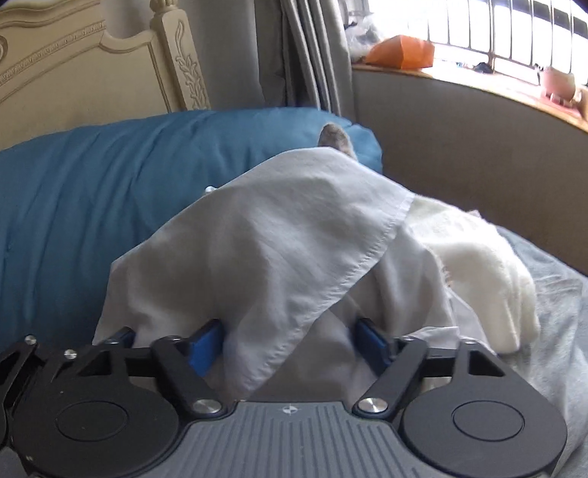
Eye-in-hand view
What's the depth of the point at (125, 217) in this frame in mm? 249 millimeters.
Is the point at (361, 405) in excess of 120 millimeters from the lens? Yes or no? No.
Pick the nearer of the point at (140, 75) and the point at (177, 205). The point at (177, 205).
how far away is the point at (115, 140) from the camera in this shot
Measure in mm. 296 millimeters.
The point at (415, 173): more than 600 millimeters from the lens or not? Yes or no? Yes.
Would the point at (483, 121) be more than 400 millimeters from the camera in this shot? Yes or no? Yes.
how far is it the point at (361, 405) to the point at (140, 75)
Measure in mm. 617 millimeters.
